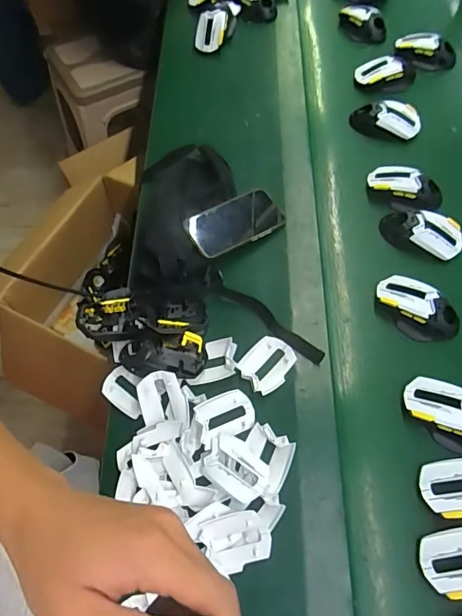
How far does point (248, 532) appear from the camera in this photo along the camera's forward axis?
50.8 centimetres

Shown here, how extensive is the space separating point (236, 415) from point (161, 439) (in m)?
0.101

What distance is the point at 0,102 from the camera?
1928 millimetres

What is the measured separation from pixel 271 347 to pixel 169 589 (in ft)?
1.413

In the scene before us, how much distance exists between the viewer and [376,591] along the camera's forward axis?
0.496 meters

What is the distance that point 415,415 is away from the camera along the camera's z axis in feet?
1.865

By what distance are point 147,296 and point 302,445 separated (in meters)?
0.291

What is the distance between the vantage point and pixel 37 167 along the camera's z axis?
1729mm

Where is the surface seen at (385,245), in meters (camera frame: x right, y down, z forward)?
(0.237, -0.096, 0.702)

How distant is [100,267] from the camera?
1.037 m

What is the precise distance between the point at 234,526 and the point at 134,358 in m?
0.239

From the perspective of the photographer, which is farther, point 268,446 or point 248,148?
point 248,148

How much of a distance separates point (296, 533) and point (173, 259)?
376mm

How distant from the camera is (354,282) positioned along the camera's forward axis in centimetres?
67.8

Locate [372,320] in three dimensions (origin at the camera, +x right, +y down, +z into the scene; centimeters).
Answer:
(20.3, 1.8, 65.0)

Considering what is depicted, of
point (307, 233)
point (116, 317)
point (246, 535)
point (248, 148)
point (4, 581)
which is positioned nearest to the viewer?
point (4, 581)

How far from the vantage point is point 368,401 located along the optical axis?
0.600 meters

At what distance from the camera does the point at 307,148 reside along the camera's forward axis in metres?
0.819

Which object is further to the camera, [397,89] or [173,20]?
[173,20]

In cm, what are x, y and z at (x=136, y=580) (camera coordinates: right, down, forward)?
(-4.4, 12.7, 20.4)

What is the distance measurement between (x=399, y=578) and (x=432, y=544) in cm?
5.2

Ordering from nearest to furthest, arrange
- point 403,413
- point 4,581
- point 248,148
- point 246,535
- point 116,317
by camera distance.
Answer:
point 4,581 → point 246,535 → point 403,413 → point 116,317 → point 248,148
